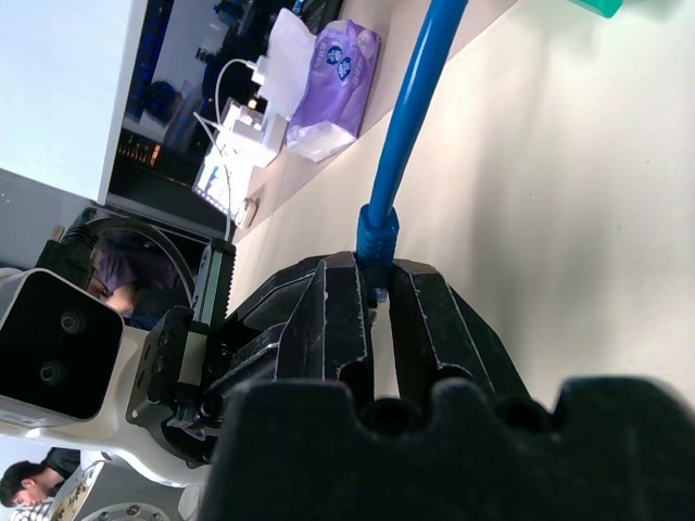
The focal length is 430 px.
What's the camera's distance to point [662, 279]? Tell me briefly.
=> Depth: 0.134 meters.
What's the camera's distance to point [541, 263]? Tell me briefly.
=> Depth: 0.173 meters.
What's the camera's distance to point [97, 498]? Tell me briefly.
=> Depth: 0.187 meters.
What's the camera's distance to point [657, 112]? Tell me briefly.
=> Depth: 0.150 meters.
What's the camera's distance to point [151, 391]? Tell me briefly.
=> Depth: 0.137 meters.
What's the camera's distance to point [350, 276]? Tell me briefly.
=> Depth: 0.089 meters.
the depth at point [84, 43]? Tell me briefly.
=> Roughly 0.865 meters.
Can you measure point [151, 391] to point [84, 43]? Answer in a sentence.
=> I'd say 0.986 meters.
